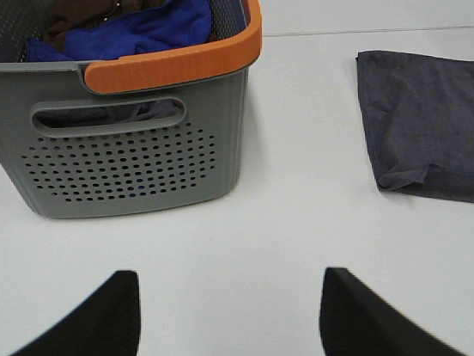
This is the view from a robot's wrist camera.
Which way to the grey basket near (128, 146) from the tool tip, left or right? Reply in plain English. Answer: Easy: left.
